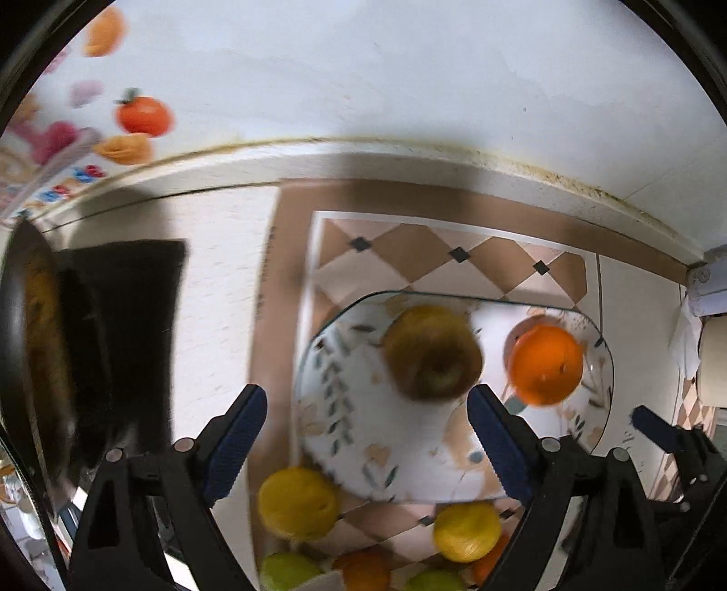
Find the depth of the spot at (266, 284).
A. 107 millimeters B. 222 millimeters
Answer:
B. 222 millimeters
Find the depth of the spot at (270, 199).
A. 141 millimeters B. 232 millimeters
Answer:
B. 232 millimeters
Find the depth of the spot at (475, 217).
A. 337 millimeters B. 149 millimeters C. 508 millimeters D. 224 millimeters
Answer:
D. 224 millimeters
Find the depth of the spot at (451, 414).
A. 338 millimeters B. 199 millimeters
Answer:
B. 199 millimeters
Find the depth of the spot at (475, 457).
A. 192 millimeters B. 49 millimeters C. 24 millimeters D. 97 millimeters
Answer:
A. 192 millimeters
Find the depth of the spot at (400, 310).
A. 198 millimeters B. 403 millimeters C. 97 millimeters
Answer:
A. 198 millimeters
